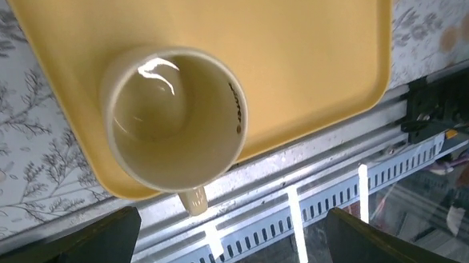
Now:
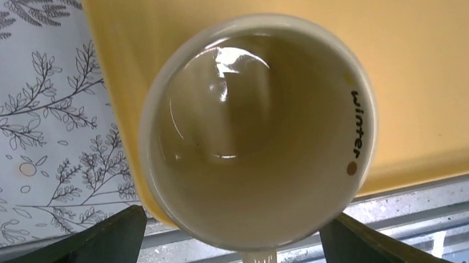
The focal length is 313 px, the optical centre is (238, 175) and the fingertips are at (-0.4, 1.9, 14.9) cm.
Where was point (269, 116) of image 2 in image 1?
[186, 103]
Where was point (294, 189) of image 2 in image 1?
[209, 150]
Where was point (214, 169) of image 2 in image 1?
[157, 145]
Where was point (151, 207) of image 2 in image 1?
[112, 187]
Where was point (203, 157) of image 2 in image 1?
[148, 139]
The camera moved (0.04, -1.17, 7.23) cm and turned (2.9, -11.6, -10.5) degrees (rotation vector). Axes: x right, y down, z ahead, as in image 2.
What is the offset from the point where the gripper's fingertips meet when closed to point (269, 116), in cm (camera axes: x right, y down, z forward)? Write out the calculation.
Same point in image 1: (186, 103)
Lens distortion: small
Corrected for the turn = (186, 103) rotated by (-2.9, 11.6, 10.5) degrees = (262, 118)
Disparity in x = 262 − 269 = -7 px, too small to triangulate
Estimated depth ≈ 18.6 cm
Right of the camera = (x − centre x) × depth ÷ focal length = (269 − 238) × 18.6 ÷ 313 = 1.8 cm
Down from the camera = (y − centre y) × depth ÷ focal length = (116 − 175) × 18.6 ÷ 313 = -3.5 cm
From the fingertips = (right, down, depth) − fingertips = (1.8, -3.5, 18.6) − (-0.4, 1.9, 14.9) = (2.2, -5.4, 3.7) cm
Between the fingers? no
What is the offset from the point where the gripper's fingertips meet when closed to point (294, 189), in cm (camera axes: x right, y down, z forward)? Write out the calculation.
Same point in image 1: (209, 150)
Lens distortion: small
Corrected for the turn = (209, 150) rotated by (-2.9, 11.6, 10.5) degrees = (276, 167)
Disparity in y = 167 − 189 = -22 px
Pixels from centre = 167 − 175 = -8 px
Depth = (focal length × move down − pixels from centre × move ahead) ÷ disparity = (313 × (-1.17) − (-8) × 7.23) ÷ (-22) = (-366.21 − (-57.84)) ÷ (-22) = -308.37 ÷ (-22) = 14.0 cm
Right of the camera = (x − centre x) × depth ÷ focal length = (294 − 238) × 14.0 ÷ 313 = 2.5 cm
Down from the camera = (y − centre y) × depth ÷ focal length = (189 − 175) × 14.0 ÷ 313 = 0.6 cm
From the fingertips = (right, down, depth) − fingertips = (2.5, 0.6, 14.0) − (-0.4, 1.9, 14.9) = (2.9, -1.3, -0.9) cm
Between the fingers? maybe
